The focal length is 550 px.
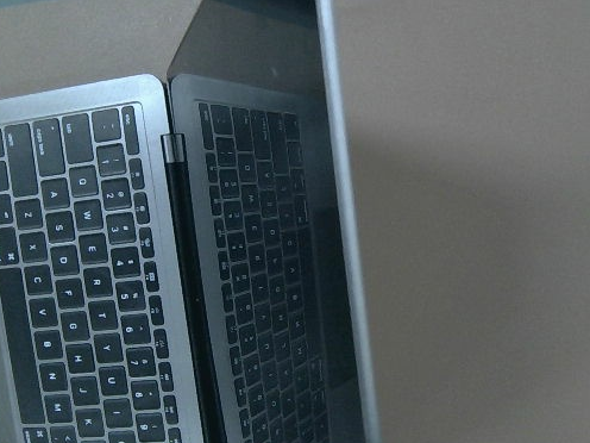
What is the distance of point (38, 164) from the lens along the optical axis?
1.113ft

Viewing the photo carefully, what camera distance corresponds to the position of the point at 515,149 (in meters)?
0.284

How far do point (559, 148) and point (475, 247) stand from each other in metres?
0.066

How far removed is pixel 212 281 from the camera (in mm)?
322

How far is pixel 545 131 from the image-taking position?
280 mm

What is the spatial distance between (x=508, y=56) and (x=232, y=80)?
5.93 inches

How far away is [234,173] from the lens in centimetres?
32.2

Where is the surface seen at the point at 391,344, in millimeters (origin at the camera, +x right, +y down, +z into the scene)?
(54, 69, 305)

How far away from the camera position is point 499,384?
29.2 cm

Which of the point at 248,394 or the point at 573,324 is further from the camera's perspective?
the point at 248,394

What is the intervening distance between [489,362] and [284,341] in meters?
0.115

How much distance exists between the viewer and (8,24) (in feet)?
1.159

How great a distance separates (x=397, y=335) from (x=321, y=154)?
0.110 meters

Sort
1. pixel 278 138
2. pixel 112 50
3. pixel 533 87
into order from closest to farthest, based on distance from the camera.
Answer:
pixel 533 87
pixel 278 138
pixel 112 50

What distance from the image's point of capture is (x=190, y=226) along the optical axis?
1.043ft

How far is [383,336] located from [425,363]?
27 millimetres

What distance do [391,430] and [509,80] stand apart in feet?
0.660

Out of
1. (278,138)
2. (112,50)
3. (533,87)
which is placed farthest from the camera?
(112,50)

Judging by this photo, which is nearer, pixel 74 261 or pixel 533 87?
pixel 533 87

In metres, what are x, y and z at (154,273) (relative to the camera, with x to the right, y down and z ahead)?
(-0.082, 0.030, 0.325)

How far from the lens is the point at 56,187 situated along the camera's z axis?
1.105ft

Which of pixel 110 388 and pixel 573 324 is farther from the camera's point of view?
pixel 110 388

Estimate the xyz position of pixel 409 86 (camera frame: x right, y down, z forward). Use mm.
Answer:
(62, -73, 296)
